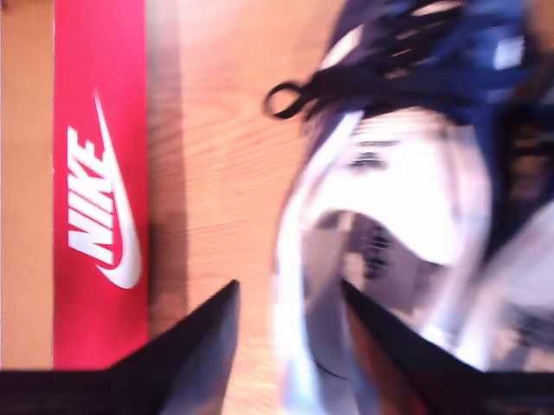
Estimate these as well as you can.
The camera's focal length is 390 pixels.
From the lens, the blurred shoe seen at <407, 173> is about 15.2 cm away.
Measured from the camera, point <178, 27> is 28.9 cm away.
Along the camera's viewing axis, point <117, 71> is 24.9 cm out.
